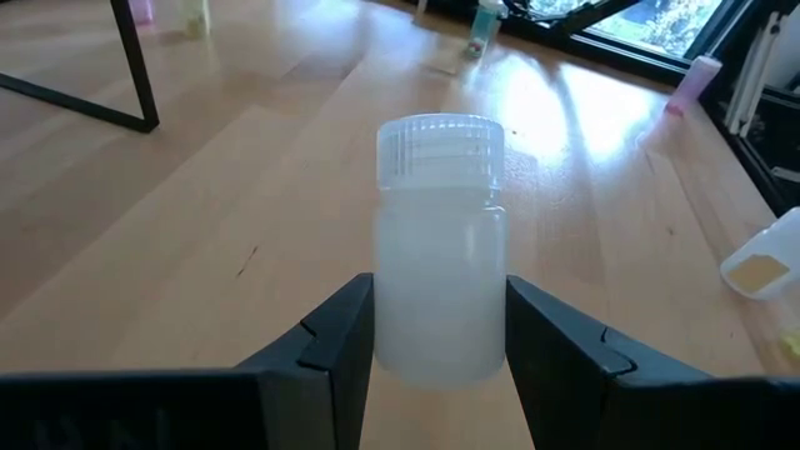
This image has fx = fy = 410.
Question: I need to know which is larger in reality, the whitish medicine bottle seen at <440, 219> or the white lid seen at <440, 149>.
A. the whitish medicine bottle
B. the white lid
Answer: A

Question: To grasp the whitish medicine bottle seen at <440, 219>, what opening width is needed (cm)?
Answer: 3 centimetres

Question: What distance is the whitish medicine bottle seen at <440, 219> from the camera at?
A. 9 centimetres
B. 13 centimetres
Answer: A

